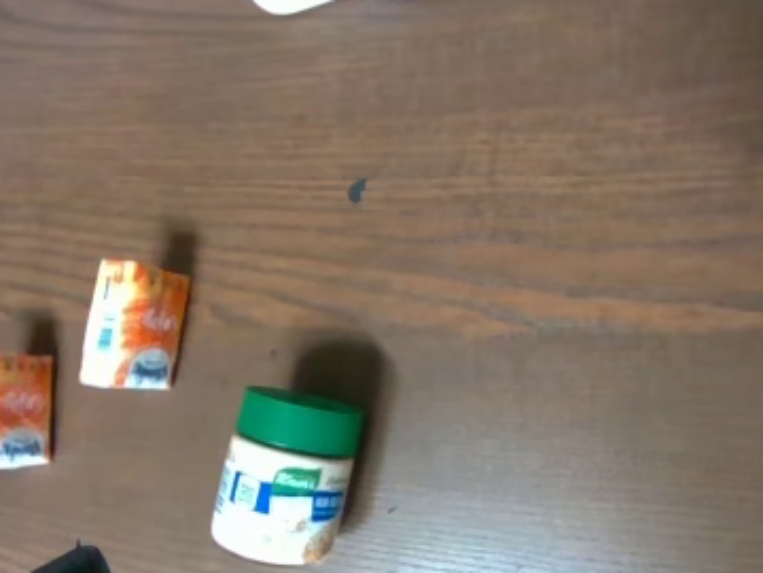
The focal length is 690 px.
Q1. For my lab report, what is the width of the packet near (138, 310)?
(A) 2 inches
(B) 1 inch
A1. (A) 2 inches

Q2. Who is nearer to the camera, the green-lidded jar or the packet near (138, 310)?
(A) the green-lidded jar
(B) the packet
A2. (A) the green-lidded jar

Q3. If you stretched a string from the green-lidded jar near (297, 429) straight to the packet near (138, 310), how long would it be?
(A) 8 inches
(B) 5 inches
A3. (B) 5 inches

